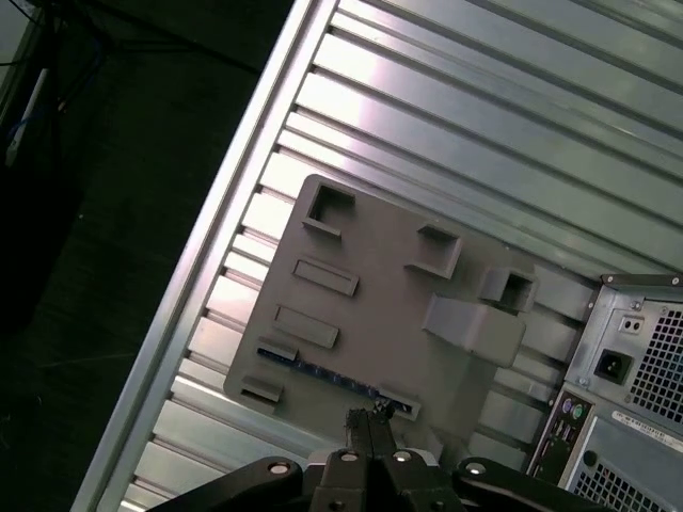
Looking through the camera, the grey fixture at column 395, row 304 is about 36.8 cm away.
The distance between the lens and the spot at pixel column 52, row 287 is 117.7 cm.
Between the worktop at column 480, row 118 and the spot at pixel column 44, row 85, the one lying at greater depth is the spot at pixel column 44, row 85.
As the crow flies, the grey fixture at column 395, row 304 to the spot at pixel column 660, row 266 is 24.7 cm.
The spot at pixel column 114, row 94 lies at roughly 120.1 cm from the camera.
In camera coordinates, the spot at pixel column 600, row 290 has a depth of 37.8 cm.
The camera is separated from the spot at pixel column 478, row 366 by 37.0 cm.
